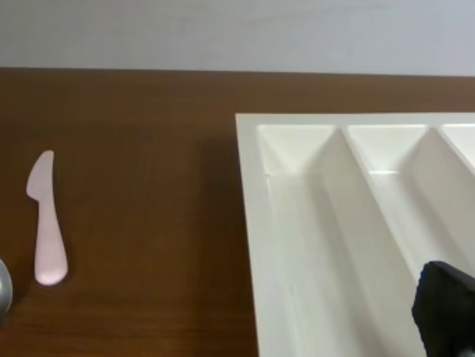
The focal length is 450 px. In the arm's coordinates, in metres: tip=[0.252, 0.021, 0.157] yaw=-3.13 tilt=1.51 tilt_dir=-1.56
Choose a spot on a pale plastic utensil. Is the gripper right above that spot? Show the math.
Pale plastic utensil: pixel (49, 242)
Going straight down, the gripper lands: below the picture
Gap right in the picture ≈ -0.115 m
Gap up in the picture ≈ 0.178 m
Picture right, in the arm's axes = (cos(yaw), sin(yaw)) = (cos(-3.13), sin(-3.13)) = (-1.000, -0.012)
Picture up, in the arm's axes = (-sin(yaw), cos(yaw)) = (0.012, -1.000)
Move = gap right * picture right + gap up * picture up = -0.115 * (-1.000, -0.012) + 0.178 * (0.012, -1.000) = (0.117, -0.177) m
New position = tip + move = (0.252, 0.021) + (0.117, -0.177) = (0.369, -0.156) m
Distance to move = sqrt(0.117^2 + (-0.177)^2) = 0.212 m
Lined up (within 0.02 m)? 0.212 >= 0.02, so no
